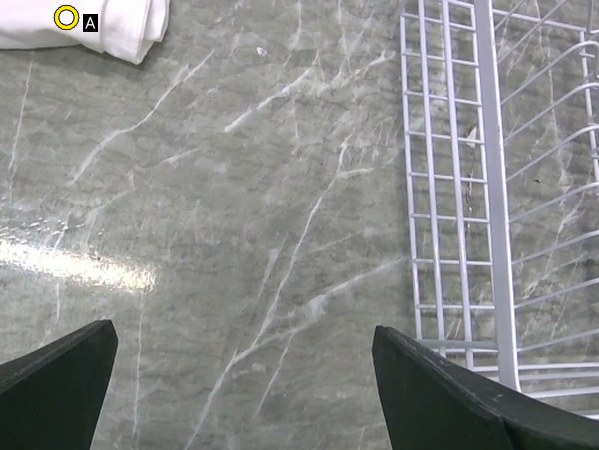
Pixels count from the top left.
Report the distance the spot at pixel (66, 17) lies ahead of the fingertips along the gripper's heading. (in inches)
7.3 in.
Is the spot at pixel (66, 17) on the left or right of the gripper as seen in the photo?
Left.
